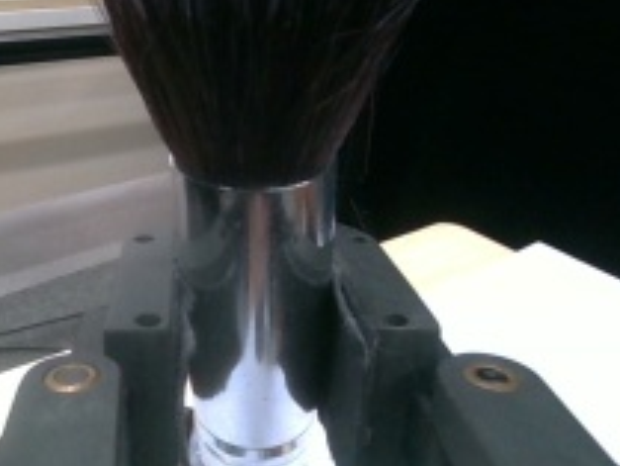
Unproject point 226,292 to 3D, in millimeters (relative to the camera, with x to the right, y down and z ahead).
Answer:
(-11, 8, 84)

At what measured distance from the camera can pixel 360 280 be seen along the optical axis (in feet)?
0.296

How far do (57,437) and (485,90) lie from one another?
1.365 meters

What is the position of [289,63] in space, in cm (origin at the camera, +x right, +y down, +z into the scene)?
(-0.3, -1.9, 7.2)

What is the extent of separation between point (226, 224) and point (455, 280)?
0.553m

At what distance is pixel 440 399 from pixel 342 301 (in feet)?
0.063

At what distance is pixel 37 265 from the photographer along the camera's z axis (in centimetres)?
164.9

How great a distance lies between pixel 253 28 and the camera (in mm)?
69

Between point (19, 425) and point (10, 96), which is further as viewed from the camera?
point (10, 96)

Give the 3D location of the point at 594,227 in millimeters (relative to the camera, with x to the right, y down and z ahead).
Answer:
(478, -10, 1216)

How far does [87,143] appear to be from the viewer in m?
1.543

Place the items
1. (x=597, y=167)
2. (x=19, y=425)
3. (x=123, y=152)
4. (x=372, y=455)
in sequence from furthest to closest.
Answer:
(x=123, y=152) → (x=597, y=167) → (x=372, y=455) → (x=19, y=425)

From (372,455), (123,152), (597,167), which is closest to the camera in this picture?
(372,455)

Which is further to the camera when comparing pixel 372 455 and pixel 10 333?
pixel 10 333

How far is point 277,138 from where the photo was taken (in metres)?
0.077

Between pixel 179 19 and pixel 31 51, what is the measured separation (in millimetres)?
1008

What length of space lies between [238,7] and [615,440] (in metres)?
0.471

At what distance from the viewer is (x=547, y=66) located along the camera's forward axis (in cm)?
123.0

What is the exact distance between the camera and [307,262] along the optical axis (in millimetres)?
86

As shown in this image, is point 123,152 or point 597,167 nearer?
point 597,167

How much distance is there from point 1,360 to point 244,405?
4.823 feet

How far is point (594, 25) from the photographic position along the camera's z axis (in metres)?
1.153

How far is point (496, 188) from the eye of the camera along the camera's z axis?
4.469 feet
